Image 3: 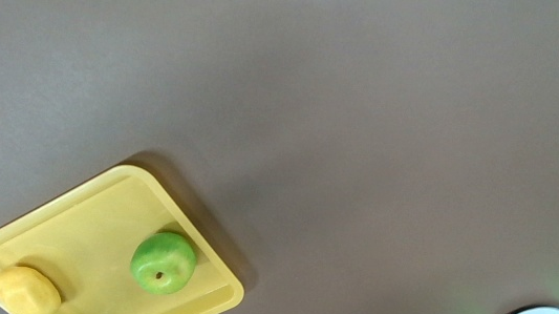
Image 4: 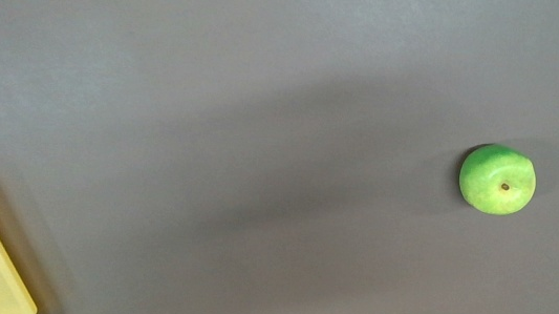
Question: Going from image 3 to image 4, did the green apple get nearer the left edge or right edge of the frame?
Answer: Right edge

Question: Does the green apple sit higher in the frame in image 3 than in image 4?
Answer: No

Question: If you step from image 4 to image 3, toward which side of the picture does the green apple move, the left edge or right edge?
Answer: Left edge

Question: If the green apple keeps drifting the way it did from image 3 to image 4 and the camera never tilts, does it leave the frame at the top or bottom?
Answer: Top

